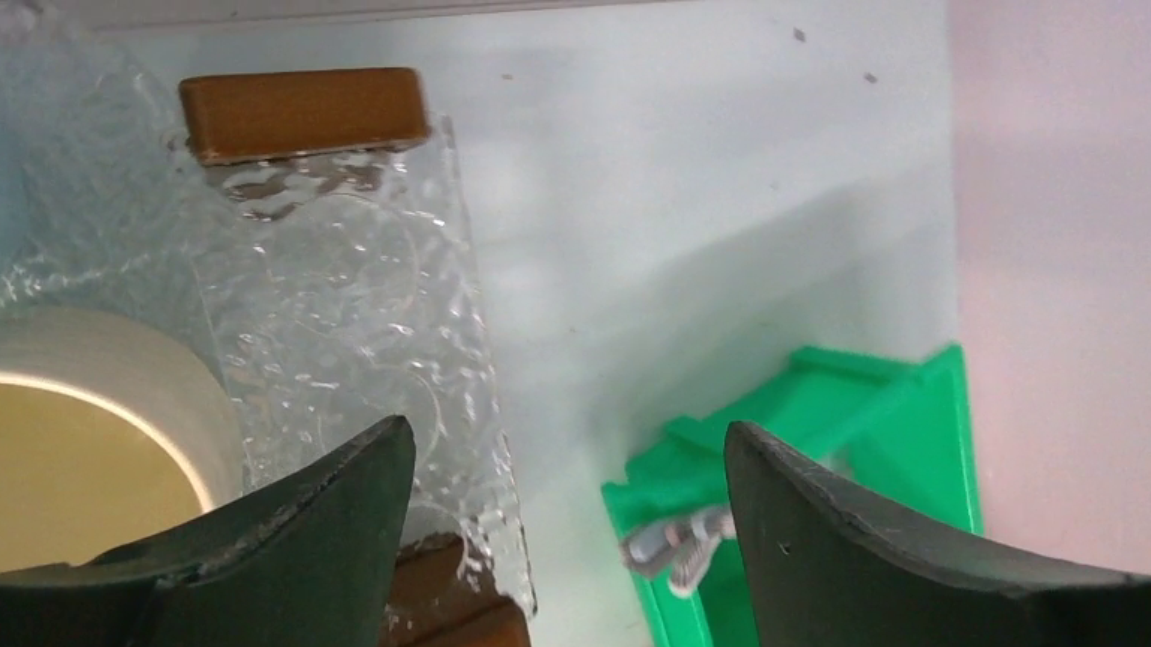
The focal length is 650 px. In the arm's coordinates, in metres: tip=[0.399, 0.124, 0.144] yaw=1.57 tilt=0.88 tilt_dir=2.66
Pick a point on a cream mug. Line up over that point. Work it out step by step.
Cream mug: pixel (92, 456)
Where the gripper would land: (416, 374)
Gap right in the picture ≈ -0.109 m
Gap up in the picture ≈ -0.019 m
Picture right, in the arm's axes = (cos(yaw), sin(yaw)) = (cos(1.57), sin(1.57)) = (0.001, 1.000)
Picture up, in the arm's axes = (-sin(yaw), cos(yaw)) = (-1.000, 0.001)
Move = gap right × picture right + gap up × picture up = -0.109 × (0.001, 1.000) + (-0.019) × (-1.000, 0.001) = (0.019, -0.109) m
Target = tip + move = (0.399, 0.124) + (0.019, -0.109) = (0.418, 0.015) m
Length of the move = √(0.019² + (-0.109)²) = 0.111 m
Lined up to begin with (within 0.02 m)? 0.111 ≥ 0.02, so no
